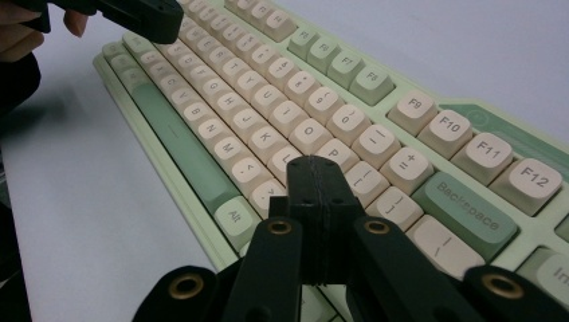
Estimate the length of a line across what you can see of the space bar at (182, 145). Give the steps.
Actual size ≈ 1.7 cm
Edges: (170, 154), (194, 137)
Size in the image = √((194 - 170)² + (154 - 137)²) = 29 px
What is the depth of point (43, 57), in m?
0.299
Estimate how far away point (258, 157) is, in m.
0.157
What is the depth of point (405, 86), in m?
0.159
